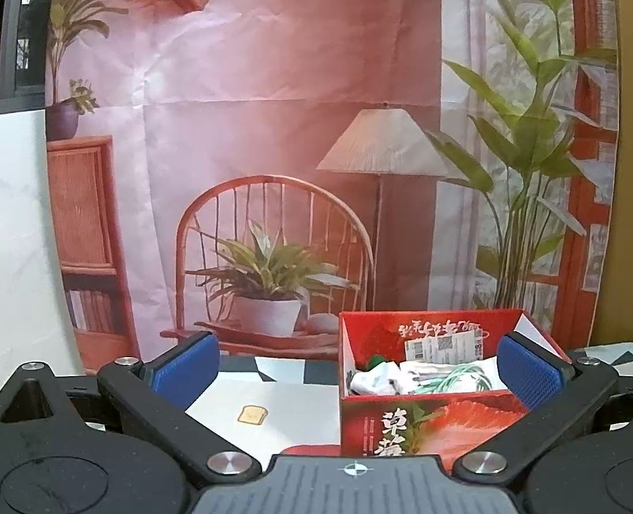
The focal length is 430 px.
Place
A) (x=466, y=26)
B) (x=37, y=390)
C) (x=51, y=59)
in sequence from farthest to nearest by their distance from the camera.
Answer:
(x=51, y=59) > (x=466, y=26) > (x=37, y=390)

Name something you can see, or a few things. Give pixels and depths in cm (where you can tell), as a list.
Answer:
- patterned white cover (272, 407): 63.9 cm
- printed room backdrop (307, 104): 75.2 cm
- green looped cord (451, 378)
- red strawberry-print box (423, 427): 46.3 cm

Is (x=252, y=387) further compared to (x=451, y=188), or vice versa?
(x=451, y=188)

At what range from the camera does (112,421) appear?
0.298ft

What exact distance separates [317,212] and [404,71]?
31.0 centimetres

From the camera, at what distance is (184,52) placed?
738mm

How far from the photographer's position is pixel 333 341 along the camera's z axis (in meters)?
0.895

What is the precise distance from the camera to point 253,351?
3.006 feet

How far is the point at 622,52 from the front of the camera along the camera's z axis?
2.109 ft

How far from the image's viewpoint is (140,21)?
0.722m

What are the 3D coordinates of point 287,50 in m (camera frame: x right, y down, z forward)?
(-0.058, -0.377, 0.724)

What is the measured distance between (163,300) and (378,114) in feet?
1.939

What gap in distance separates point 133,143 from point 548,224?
85.9 centimetres

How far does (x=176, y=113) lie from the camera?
2.547 feet

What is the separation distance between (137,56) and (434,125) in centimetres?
60.4

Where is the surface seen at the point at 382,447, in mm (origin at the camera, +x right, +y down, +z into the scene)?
(75, 230, 476)

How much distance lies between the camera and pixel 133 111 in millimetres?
780
